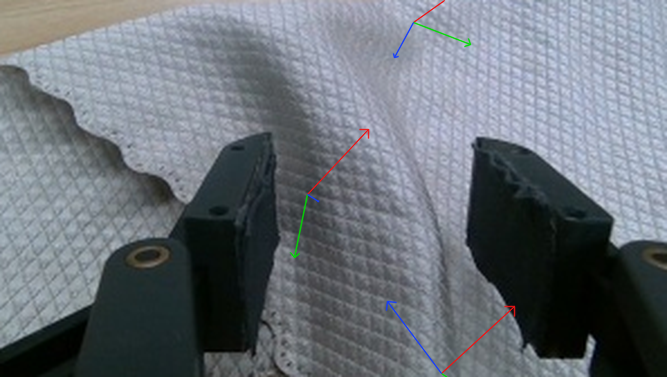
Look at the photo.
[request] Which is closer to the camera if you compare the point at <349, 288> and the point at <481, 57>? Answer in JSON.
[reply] {"result": "point at <349, 288>"}
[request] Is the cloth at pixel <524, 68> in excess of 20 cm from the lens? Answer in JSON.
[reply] {"result": false}
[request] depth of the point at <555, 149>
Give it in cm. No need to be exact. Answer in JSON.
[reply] {"result_cm": 13}
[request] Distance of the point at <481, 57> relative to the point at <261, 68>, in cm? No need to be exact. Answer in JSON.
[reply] {"result_cm": 7}
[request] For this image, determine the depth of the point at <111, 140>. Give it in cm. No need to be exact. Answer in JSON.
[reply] {"result_cm": 10}
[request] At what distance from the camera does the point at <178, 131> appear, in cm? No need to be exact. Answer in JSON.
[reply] {"result_cm": 11}
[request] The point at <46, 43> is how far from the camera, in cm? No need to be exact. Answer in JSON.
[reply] {"result_cm": 12}
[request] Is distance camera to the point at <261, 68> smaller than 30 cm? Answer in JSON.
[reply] {"result": true}
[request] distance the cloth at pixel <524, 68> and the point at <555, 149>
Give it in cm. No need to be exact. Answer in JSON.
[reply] {"result_cm": 3}
